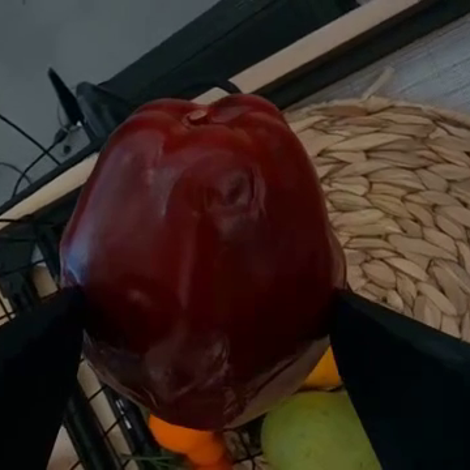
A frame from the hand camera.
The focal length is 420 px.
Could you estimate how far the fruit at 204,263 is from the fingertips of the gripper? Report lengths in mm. ~26 mm
